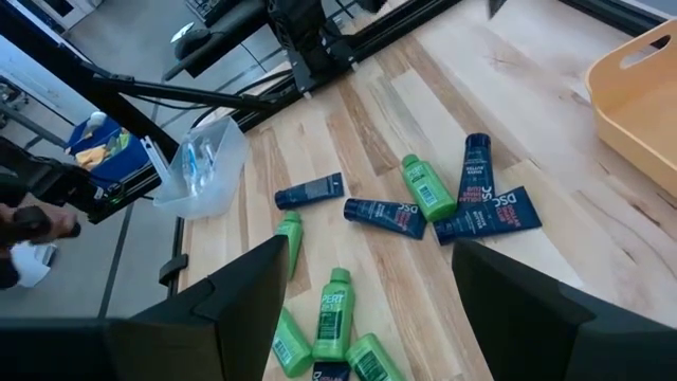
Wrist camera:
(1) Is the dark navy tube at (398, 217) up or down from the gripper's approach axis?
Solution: down
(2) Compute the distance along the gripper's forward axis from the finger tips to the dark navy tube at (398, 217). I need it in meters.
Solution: about 0.282 m
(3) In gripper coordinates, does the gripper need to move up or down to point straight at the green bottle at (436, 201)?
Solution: down
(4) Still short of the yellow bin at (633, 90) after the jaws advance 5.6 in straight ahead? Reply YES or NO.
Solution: YES
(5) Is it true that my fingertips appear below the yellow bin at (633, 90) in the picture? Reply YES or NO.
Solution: YES
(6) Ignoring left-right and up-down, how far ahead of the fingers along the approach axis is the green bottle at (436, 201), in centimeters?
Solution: about 26.7 cm
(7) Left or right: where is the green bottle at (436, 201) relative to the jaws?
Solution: right
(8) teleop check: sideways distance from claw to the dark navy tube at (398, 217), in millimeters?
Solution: 60 mm right
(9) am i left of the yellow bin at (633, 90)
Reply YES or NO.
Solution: YES
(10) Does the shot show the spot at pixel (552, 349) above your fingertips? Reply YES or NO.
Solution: NO
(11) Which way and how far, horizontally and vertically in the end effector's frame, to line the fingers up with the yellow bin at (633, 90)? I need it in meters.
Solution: 0.297 m right, then 0.030 m up
